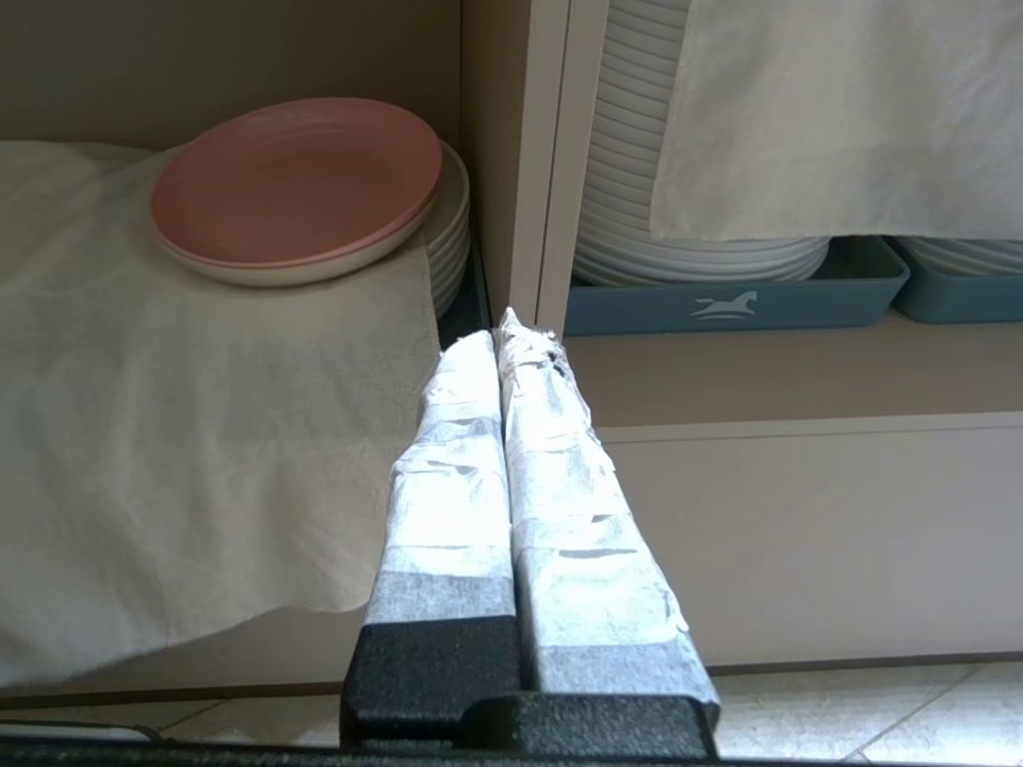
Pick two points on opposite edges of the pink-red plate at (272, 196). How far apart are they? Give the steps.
Real span ≈ 17.9 cm
Edges: (154, 221), (441, 163)
Span in pixels = √((441 - 154)² + (221 - 163)²) = 293 px
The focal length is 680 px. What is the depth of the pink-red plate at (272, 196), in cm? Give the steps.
Depth = focal length × real span / span in pixels = 680 × 17.9 / 293 = 41.5 cm
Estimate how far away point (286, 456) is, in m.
0.407
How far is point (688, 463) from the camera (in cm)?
42.7
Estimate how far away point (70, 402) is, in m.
0.389
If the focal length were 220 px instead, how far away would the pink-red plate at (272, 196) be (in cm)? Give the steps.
Depth = focal length × real span / span in pixels = 220 × 17.9 / 293 = 13.4 cm
